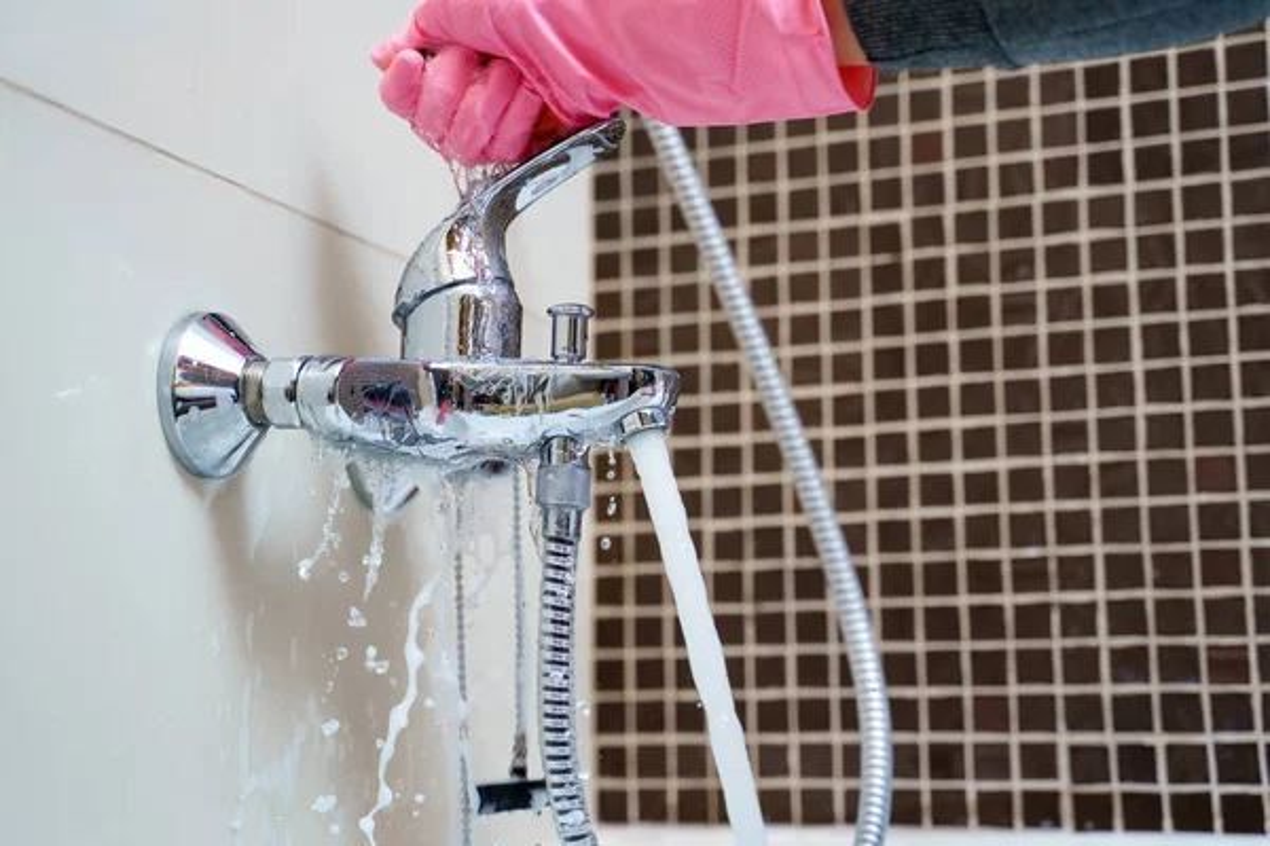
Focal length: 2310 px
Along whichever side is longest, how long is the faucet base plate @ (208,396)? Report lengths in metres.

approximately 0.068 m

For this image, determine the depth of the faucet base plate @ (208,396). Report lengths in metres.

approximately 0.957 m

